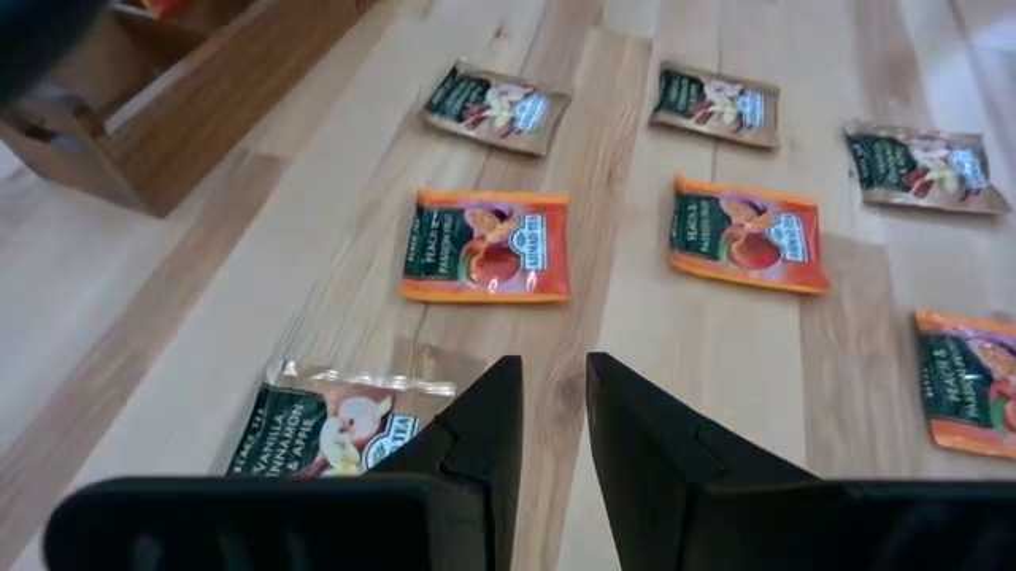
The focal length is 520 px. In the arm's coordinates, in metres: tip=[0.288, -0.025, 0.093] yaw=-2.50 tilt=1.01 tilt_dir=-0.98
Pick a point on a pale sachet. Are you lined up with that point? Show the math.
Pale sachet: at (326, 425)
Spot straight below the gripper: (518, 503)
Offset right in the image ≈ -0.073 m
Offset up in the image ≈ 0.026 m
Image right, in the arm's axes = (cos(yaw), sin(yaw)) = (cos(-2.50), sin(-2.50)) = (-0.801, -0.598)
Image up, in the arm's axes = (-sin(yaw), cos(yaw)) = (0.598, -0.801)
Move = offset right * image right + offset up * image up = -0.073 * (-0.801, -0.598) + 0.026 * (0.598, -0.801) = (0.074, 0.023) m
Target = tip + move = (0.288, -0.025) + (0.074, 0.023) = (0.362, -0.002) m
Length of the move = sqrt(0.074^2 + 0.023^2) = 0.077 m
Lined up (within 0.02 m)? 0.077 >= 0.02, so no
